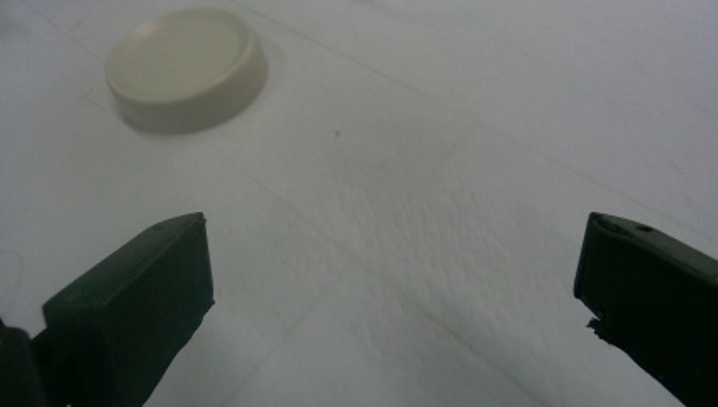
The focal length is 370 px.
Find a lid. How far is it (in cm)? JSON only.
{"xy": [187, 70], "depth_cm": 19.1}
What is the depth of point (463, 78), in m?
0.203
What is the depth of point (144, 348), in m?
0.064
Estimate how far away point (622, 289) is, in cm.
7.5
